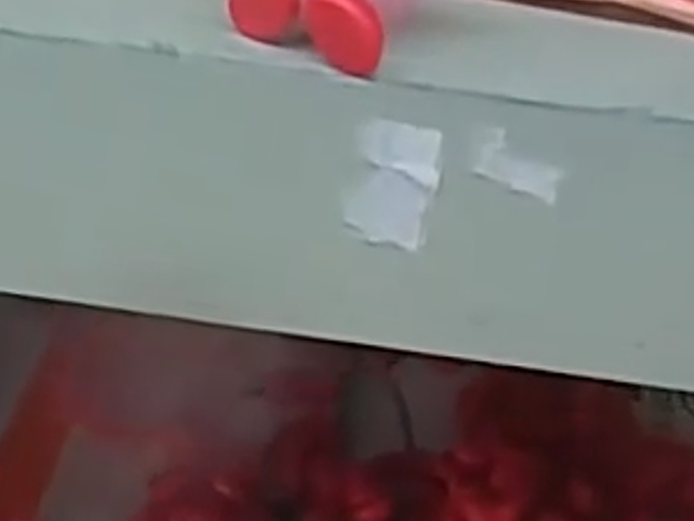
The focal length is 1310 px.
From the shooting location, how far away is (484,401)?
569mm

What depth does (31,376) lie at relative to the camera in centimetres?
54.4

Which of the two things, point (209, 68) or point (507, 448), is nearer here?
point (209, 68)

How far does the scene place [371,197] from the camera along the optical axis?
25.0 centimetres

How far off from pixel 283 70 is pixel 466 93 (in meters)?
0.033

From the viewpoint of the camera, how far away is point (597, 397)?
0.567 meters

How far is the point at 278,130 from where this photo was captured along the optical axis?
0.245 m

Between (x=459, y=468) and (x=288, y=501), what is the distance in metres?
0.066

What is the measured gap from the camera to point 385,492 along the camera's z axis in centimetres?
49.7

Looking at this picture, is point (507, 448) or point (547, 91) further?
point (507, 448)

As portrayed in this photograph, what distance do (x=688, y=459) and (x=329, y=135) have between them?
33.7 cm

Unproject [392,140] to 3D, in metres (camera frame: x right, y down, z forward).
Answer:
(0.008, -0.022, 0.243)

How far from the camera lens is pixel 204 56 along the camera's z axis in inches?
9.43

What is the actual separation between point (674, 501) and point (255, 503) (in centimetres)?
16.4

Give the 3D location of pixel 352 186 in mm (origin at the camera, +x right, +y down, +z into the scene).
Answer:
(1, -14, 249)

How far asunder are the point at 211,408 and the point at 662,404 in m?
0.202

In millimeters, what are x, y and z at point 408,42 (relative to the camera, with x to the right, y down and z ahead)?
(11, -40, 244)

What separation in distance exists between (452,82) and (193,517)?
0.283 metres

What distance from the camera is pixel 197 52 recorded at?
240 millimetres

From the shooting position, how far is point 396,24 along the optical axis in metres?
0.243
